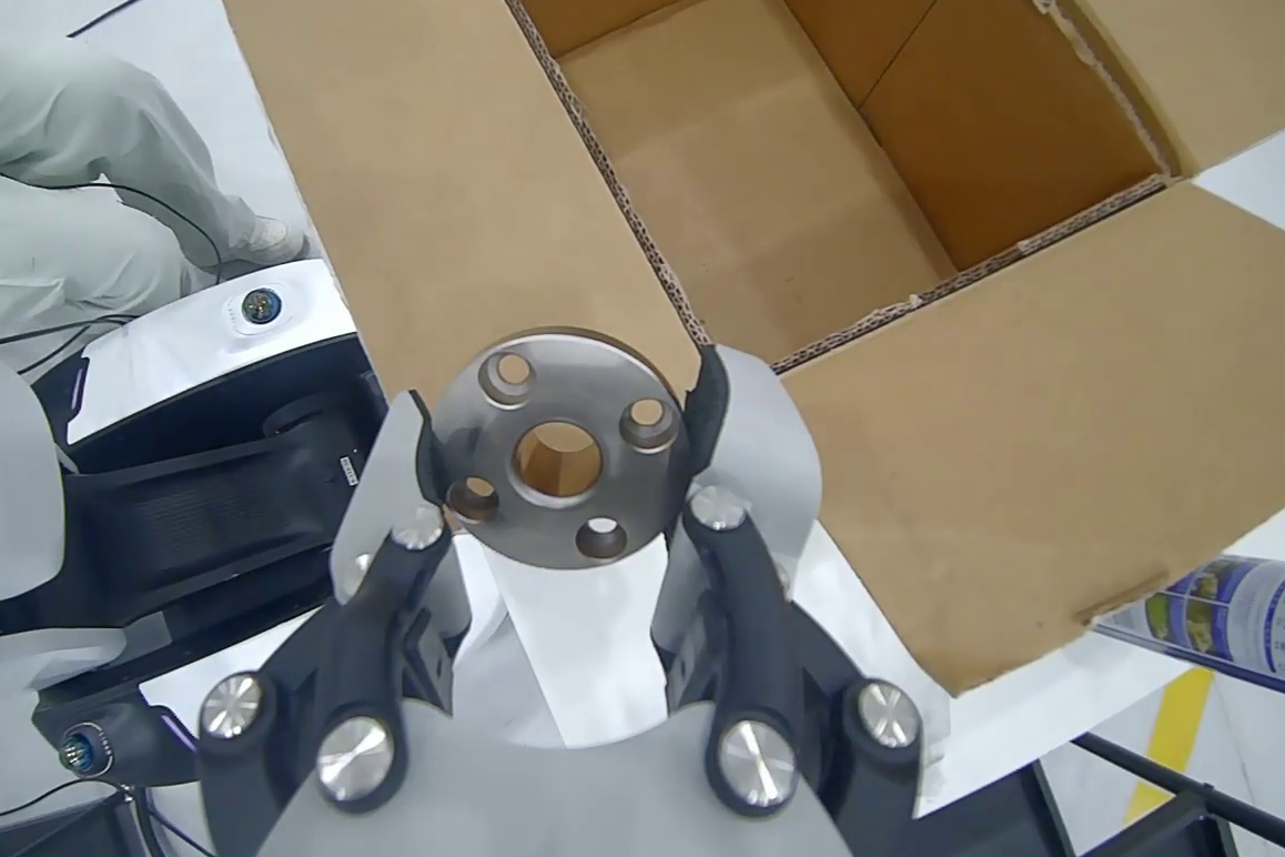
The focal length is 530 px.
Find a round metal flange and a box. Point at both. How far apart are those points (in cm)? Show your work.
Round metal flange: pixel (564, 442), depth ≈ 12.3 cm
Box: pixel (879, 112), depth ≈ 36.0 cm
Offset across the image ≈ 31.1 cm
Depth offset = 36.0 − 12.3 = 23.7 cm
Distance = √(offset across the image² + depth offset²) = √(31.1² + 23.7²) = 39.1 cm
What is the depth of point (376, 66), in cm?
21.8
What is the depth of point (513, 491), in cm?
11.9
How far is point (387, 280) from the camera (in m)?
0.198
